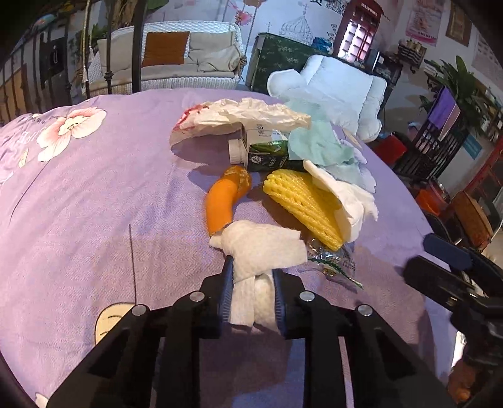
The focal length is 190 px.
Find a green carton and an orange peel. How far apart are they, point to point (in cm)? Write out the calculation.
Green carton: pixel (267, 154), depth ~ 17.8 cm
Orange peel: pixel (225, 196), depth ~ 15.0 cm
Difference in the image plane ~ 5.6 cm
Depth difference = 17.8 - 15.0 = 2.8 cm
Distance = sqrt(difference in the image plane**2 + depth difference**2) = sqrt(5.6**2 + 2.8**2) = 6.3 cm
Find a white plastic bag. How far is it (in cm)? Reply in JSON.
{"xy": [239, 116], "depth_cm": 12.1}
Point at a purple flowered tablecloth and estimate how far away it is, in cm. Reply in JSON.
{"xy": [94, 195], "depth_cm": 13.8}
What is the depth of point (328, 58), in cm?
127.3
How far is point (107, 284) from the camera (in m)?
0.100
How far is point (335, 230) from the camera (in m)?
0.145
